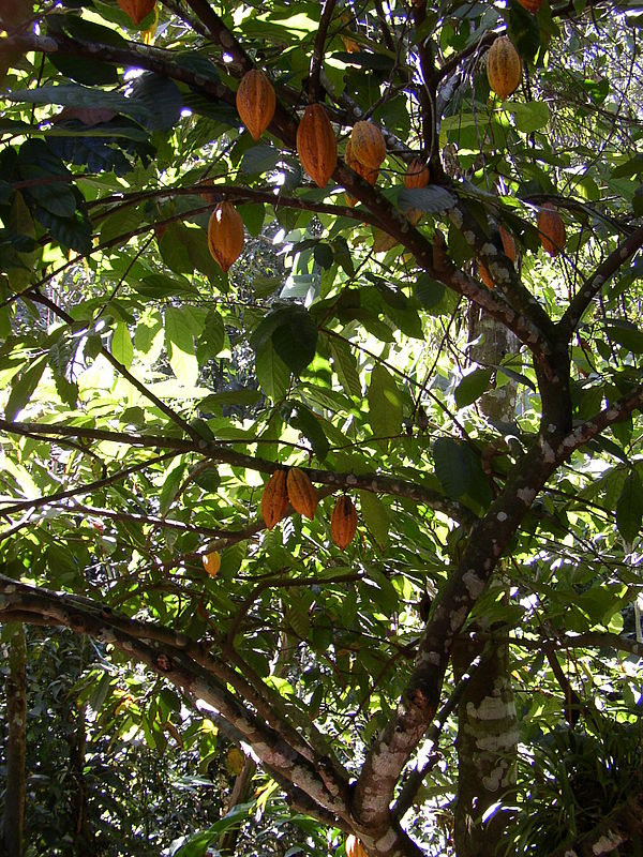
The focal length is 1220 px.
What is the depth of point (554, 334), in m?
3.01
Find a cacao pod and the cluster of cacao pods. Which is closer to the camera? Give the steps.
Cacao pod: pixel (316, 145), depth ≈ 249.9 cm
Cluster of cacao pods: pixel (304, 504), depth ≈ 293.3 cm
Compare the depths: 249.9 < 293.3
Answer: cacao pod
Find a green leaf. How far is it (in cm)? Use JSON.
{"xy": [384, 404], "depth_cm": 310.3}
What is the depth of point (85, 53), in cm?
222.8
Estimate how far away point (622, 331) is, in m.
3.08
